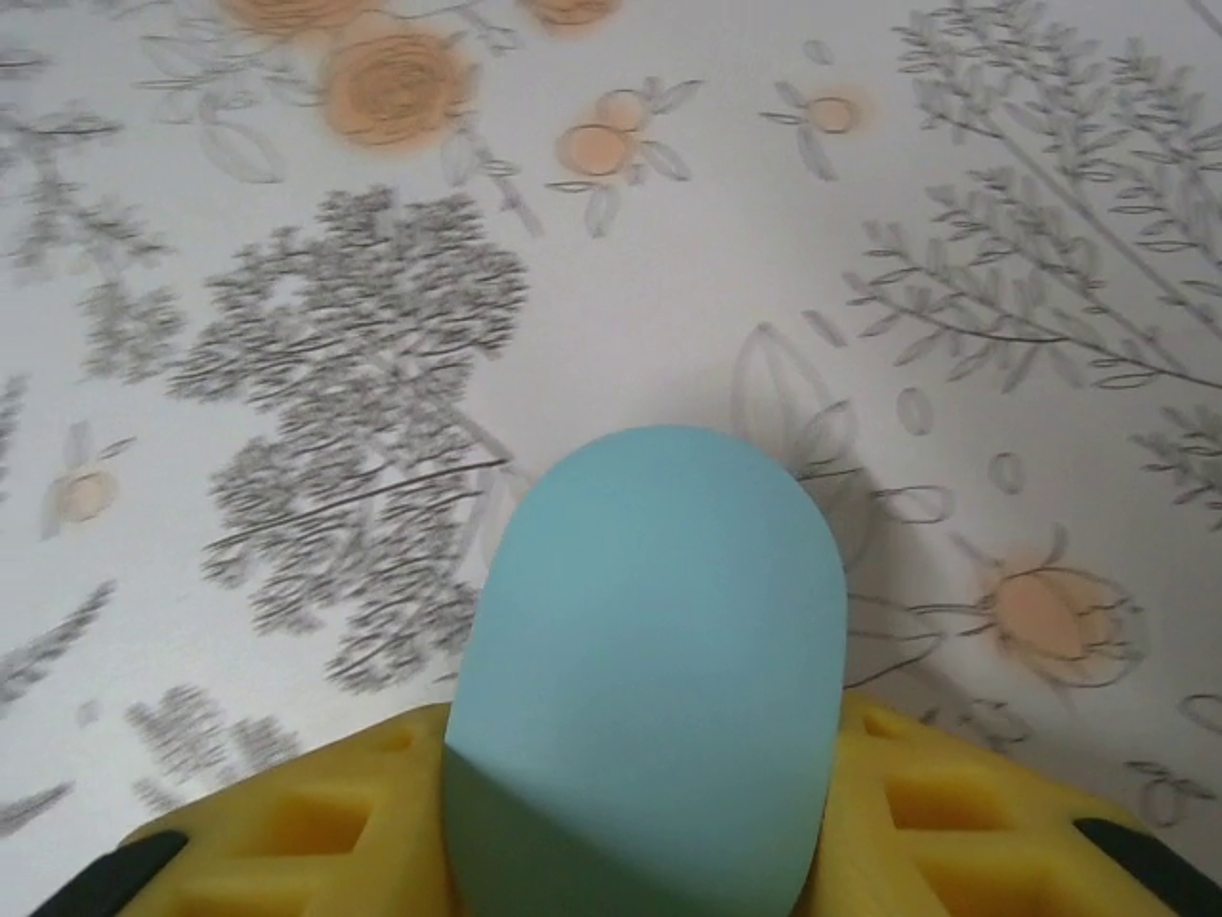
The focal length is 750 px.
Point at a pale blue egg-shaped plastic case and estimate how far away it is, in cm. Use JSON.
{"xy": [642, 730], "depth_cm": 7.4}
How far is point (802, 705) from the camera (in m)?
0.074
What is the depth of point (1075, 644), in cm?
10.0
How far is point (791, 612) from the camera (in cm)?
7.8
